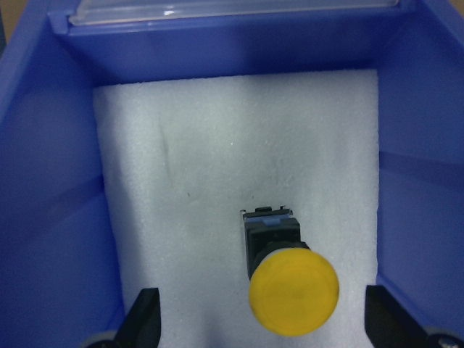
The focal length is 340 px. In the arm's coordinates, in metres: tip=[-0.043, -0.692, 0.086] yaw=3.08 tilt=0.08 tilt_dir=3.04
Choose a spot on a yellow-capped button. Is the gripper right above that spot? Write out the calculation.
Yellow-capped button: at (293, 292)
Where the gripper would land: (260, 295)
Gap right in the image: about 0.010 m
Gap up in the image: about 0.012 m
Image right, in the arm's axes = (cos(yaw), sin(yaw)) = (cos(3.08), sin(3.08)) = (-0.998, 0.062)
Image up, in the arm's axes = (-sin(yaw), cos(yaw)) = (-0.062, -0.998)
Move = gap right * image right + gap up * image up = 0.010 * (-0.998, 0.062) + 0.012 * (-0.062, -0.998) = (-0.011, -0.011) m
Target = tip + move = (-0.043, -0.692) + (-0.011, -0.011) = (-0.054, -0.703) m
Distance to move = sqrt((-0.011)^2 + (-0.011)^2) = 0.016 m
Lined up (within 0.02 m)? 0.016 < 0.02, so yes
